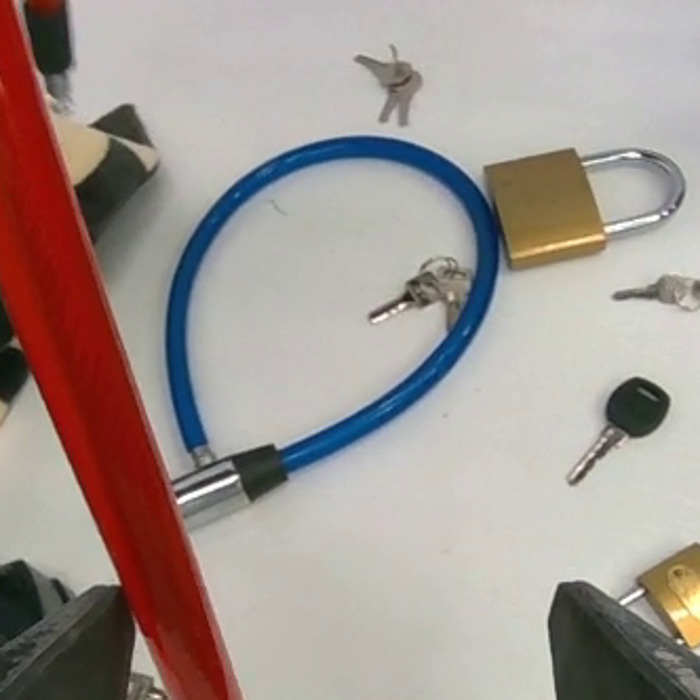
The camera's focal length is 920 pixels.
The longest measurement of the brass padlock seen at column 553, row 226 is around 4.1 inches.
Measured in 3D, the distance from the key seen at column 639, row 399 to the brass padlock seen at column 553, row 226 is 4.2 inches.
